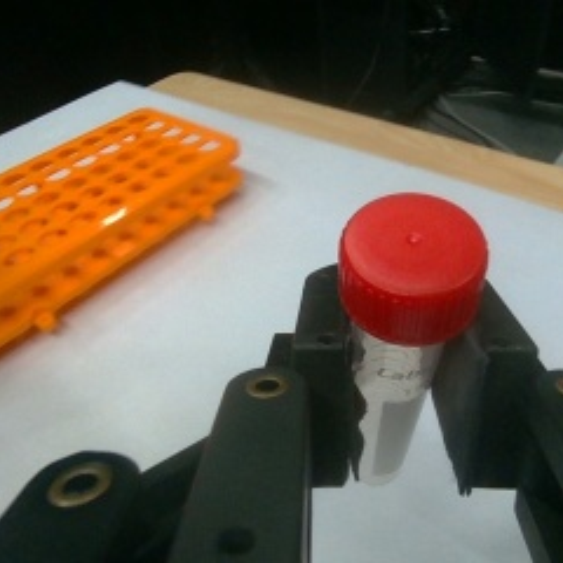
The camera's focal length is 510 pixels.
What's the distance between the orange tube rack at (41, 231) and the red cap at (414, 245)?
A straight line from the orange tube rack at (41, 231) to the red cap at (414, 245) would be 32.7 cm long.
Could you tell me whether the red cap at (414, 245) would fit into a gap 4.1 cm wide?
yep
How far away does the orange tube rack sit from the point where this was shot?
The range from the camera to the orange tube rack is 32.3 cm.
